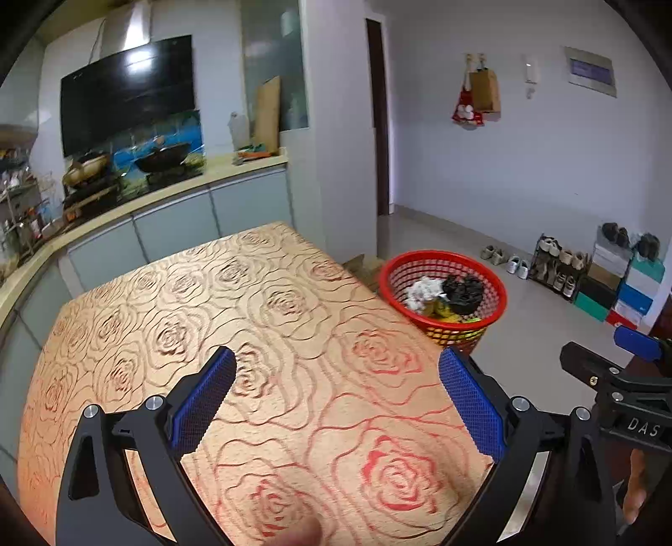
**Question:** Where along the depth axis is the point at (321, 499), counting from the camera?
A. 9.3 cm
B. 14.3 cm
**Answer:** B

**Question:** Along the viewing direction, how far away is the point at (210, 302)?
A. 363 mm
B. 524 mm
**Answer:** A

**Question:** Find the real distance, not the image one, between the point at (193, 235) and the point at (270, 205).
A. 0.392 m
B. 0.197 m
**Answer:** A

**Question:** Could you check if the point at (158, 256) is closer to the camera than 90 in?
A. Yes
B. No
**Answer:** A

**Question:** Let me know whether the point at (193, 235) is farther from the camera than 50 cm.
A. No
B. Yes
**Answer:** B

